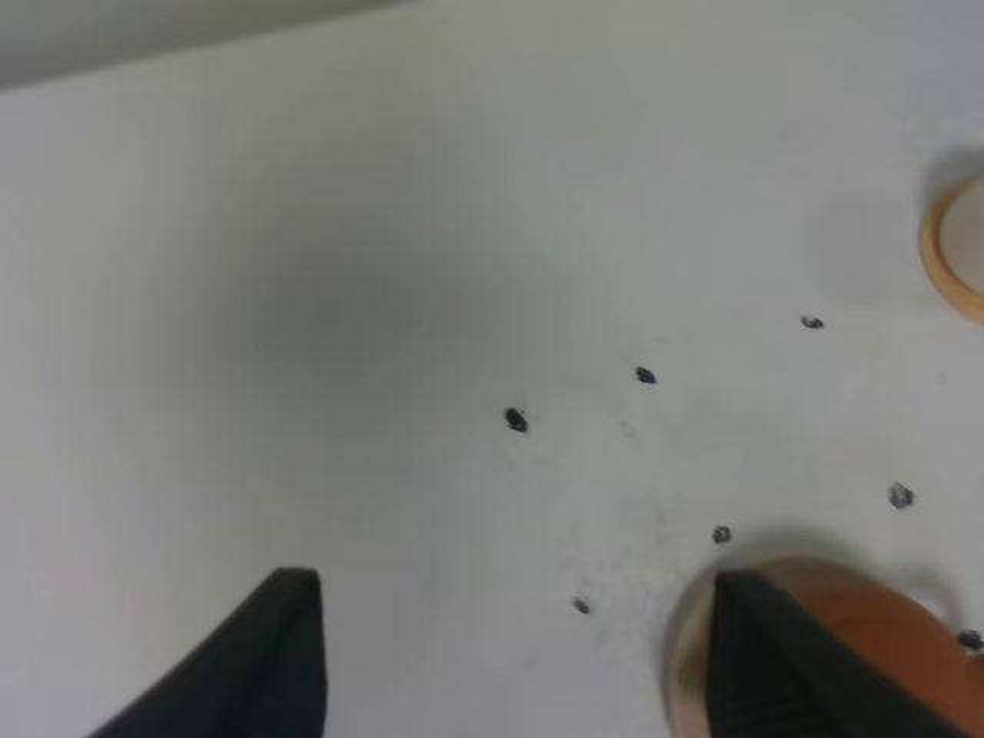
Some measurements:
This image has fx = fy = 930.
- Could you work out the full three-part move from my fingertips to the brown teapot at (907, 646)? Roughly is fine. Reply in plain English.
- 0.14 metres right, 0.14 metres down and 0.16 metres forward from the fingertips.
